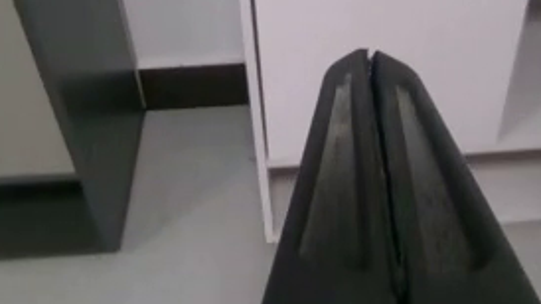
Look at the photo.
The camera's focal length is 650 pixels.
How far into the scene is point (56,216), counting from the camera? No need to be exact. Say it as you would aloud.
thirty inches
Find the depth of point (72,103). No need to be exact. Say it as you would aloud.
twenty-four inches
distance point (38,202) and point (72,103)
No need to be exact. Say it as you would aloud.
eight inches
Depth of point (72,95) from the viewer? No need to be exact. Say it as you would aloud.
twenty-four inches
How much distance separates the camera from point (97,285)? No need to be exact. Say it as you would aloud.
twenty-eight inches
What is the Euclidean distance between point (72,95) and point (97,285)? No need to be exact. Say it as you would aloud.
nine inches
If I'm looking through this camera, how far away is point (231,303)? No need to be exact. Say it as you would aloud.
twenty-seven inches
